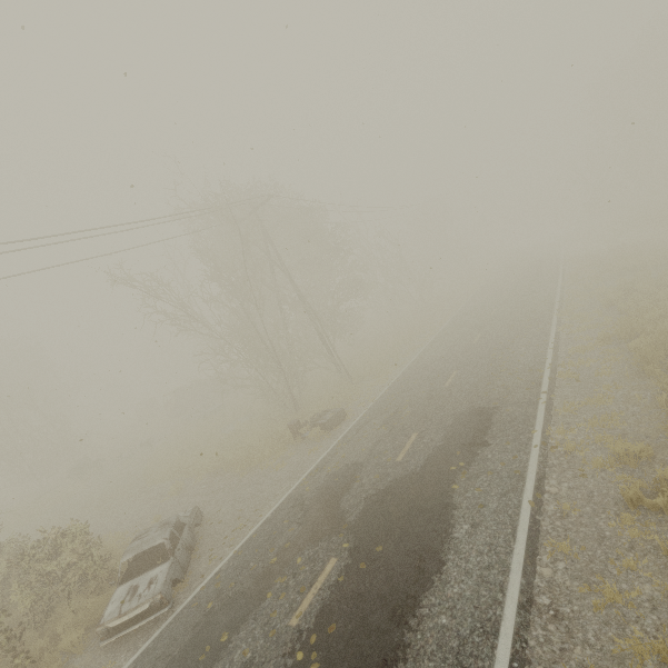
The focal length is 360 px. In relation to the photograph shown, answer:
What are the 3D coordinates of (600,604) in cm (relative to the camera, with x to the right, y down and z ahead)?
(384, 389, 502)

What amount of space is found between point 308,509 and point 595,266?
25.6m

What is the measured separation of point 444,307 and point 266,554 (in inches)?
1103

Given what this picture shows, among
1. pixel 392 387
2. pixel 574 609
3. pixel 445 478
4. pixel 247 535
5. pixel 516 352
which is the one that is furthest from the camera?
pixel 392 387

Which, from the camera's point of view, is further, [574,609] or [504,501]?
[504,501]

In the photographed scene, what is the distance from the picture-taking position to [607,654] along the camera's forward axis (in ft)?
14.7

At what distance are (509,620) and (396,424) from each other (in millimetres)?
7739

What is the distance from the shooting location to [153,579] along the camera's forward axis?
908 cm

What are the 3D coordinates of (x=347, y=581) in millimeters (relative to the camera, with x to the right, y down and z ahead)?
(269, 4889, 6968)

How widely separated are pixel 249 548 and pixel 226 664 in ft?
10.5

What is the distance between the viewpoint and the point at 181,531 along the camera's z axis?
1140 centimetres

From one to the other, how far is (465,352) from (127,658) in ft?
51.6

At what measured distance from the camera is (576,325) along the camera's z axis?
611 inches

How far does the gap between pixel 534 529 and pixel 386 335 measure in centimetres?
2514

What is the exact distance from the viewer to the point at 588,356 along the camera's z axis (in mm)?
12310

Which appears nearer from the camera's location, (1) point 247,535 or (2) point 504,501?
(2) point 504,501

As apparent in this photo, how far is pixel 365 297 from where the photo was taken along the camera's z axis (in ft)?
94.5

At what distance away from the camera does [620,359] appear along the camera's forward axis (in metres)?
11.2

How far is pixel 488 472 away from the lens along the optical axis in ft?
27.3

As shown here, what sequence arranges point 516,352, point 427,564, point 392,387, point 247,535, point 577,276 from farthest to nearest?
point 577,276, point 392,387, point 516,352, point 247,535, point 427,564

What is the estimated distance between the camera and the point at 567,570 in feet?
18.6

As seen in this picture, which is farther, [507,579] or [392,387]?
[392,387]

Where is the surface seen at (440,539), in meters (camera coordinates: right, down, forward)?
(2.14, 4.12, 7.05)
